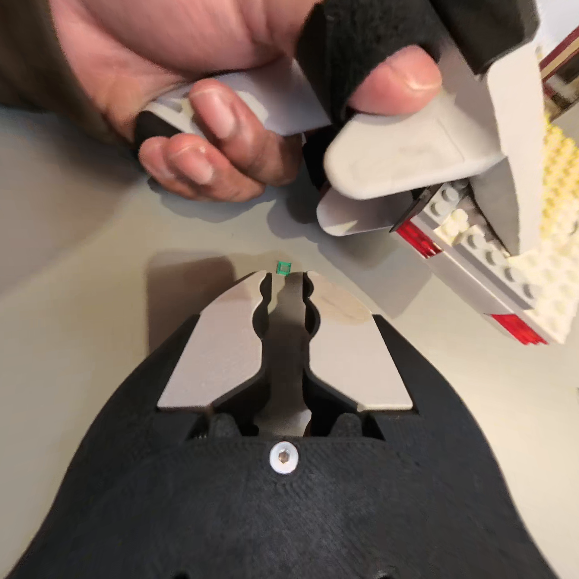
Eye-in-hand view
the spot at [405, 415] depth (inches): 2.4
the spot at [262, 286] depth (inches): 4.5
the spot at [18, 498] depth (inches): 4.4
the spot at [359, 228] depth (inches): 5.1
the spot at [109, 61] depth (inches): 3.5
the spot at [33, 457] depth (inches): 4.6
